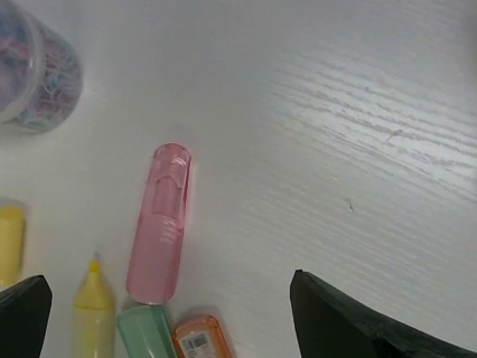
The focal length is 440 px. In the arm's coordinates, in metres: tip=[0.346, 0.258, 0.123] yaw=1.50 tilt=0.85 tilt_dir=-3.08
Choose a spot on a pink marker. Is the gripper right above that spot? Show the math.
Pink marker: at (153, 267)
Going straight down, the gripper lands at: (203, 255)
Error right in the image ≈ -0.027 m
Error up in the image ≈ -0.006 m
Image right, in the arm's axes = (cos(yaw), sin(yaw)) = (cos(1.50), sin(1.50)) = (0.071, 0.997)
Image up, in the arm's axes = (-sin(yaw), cos(yaw)) = (-0.997, 0.071)
Move = error right × image right + error up × image up = -0.027 × (0.071, 0.997) + (-0.006) × (-0.997, 0.071) = (0.004, -0.027) m
New position = tip + move = (0.346, 0.258) + (0.004, -0.027) = (0.350, 0.231) m
Distance to move = √(0.004² + (-0.027)²) = 0.027 m
Lined up (within 0.02 m)? 0.027 ≥ 0.02, so no
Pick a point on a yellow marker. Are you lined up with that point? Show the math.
Yellow marker: at (94, 318)
Going straight down, the gripper lands at: (203, 255)
Error right in the image ≈ -0.061 m
Error up in the image ≈ -0.034 m
Image right, in the arm's axes = (cos(yaw), sin(yaw)) = (cos(1.50), sin(1.50)) = (0.071, 0.997)
Image up, in the arm's axes = (-sin(yaw), cos(yaw)) = (-0.997, 0.071)
Move = error right × image right + error up × image up = -0.061 × (0.071, 0.997) + (-0.034) × (-0.997, 0.071) = (0.030, -0.063) m
New position = tip + move = (0.346, 0.258) + (0.030, -0.063) = (0.376, 0.195) m
Distance to move = √(0.030² + (-0.063)²) = 0.070 m
Lined up (within 0.02 m)? 0.070 ≥ 0.02, so no
